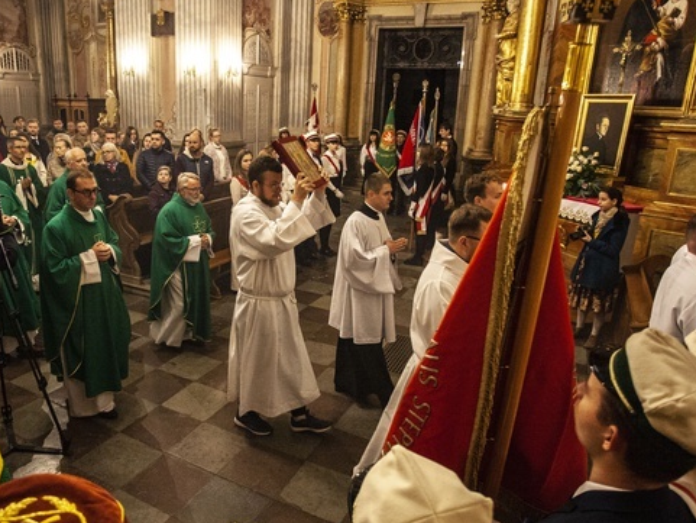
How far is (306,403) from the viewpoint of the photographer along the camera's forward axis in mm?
4134

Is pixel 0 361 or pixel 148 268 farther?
pixel 148 268

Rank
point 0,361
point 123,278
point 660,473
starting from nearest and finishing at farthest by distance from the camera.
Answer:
point 660,473
point 0,361
point 123,278

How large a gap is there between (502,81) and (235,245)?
959 centimetres

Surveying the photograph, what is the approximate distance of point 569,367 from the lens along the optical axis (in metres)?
1.85

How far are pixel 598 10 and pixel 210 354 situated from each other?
15.6ft

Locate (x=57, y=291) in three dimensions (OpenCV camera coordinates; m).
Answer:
(-2.21, 0.23, 3.88)

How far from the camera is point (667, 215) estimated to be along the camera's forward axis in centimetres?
782

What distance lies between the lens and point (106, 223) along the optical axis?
4334 millimetres

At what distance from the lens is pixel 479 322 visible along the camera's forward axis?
5.50ft

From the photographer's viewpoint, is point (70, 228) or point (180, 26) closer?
point (70, 228)

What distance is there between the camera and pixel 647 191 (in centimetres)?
839

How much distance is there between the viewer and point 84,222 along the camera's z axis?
3984mm

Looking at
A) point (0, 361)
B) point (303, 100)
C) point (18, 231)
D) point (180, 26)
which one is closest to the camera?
point (0, 361)

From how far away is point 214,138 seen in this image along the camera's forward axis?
34.0ft

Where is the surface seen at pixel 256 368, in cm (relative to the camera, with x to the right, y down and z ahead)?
(-69, 81, 399)

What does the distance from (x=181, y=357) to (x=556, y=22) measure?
8.88 m

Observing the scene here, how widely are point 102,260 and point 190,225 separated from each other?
5.13 ft

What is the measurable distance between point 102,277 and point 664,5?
27.9ft

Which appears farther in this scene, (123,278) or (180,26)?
(180,26)

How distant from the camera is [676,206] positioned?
7.82 metres

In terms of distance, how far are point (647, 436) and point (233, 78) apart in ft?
41.0

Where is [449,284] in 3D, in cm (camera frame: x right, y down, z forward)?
(49, 12, 274)
